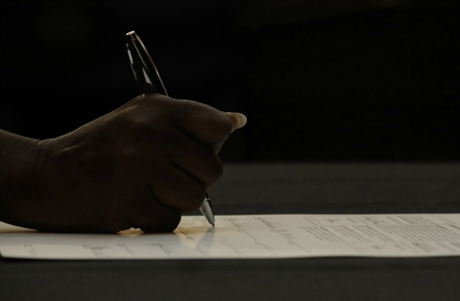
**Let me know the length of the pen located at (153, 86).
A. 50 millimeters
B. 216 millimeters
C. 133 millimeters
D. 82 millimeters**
C

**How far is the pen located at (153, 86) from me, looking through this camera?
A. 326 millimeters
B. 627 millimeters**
B

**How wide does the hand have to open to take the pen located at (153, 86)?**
12 millimeters.

